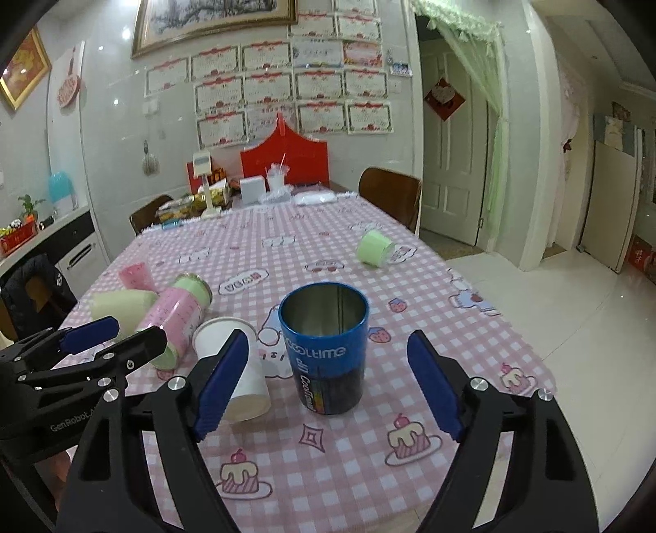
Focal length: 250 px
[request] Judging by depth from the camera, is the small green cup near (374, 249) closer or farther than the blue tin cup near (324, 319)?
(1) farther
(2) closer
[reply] 1
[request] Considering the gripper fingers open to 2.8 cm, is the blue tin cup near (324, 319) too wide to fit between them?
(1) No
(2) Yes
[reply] 2
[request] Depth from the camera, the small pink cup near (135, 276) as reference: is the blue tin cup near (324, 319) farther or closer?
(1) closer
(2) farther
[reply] 1
